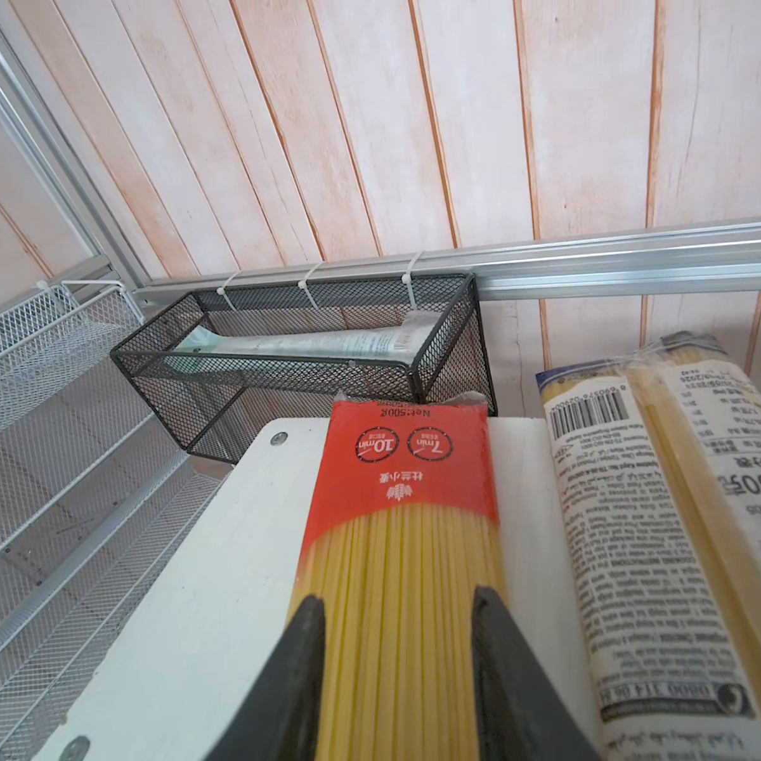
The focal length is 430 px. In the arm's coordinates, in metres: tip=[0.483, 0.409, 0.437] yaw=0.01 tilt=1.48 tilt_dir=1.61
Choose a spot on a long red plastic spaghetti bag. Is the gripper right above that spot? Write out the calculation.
Long red plastic spaghetti bag: at (405, 475)
Spot straight below the gripper: (437, 710)
Error right in the picture ≈ -0.004 m
Error up in the picture ≈ 0.078 m
Picture right, in the arm's axes = (cos(yaw), sin(yaw)) = (cos(0.01), sin(0.01)) = (1.000, 0.010)
Picture up, in the arm's axes = (-sin(yaw), cos(yaw)) = (-0.010, 1.000)
Move = error right × picture right + error up × picture up = -0.004 × (1.000, 0.010) + 0.078 × (-0.010, 1.000) = (-0.005, 0.078) m
Goal = tip + move = (0.483, 0.409) + (-0.005, 0.078) = (0.478, 0.487) m
Length of the move = √((-0.005)² + 0.078²) = 0.078 m
Lined up (within 0.02 m)? 0.078 ≥ 0.02, so no
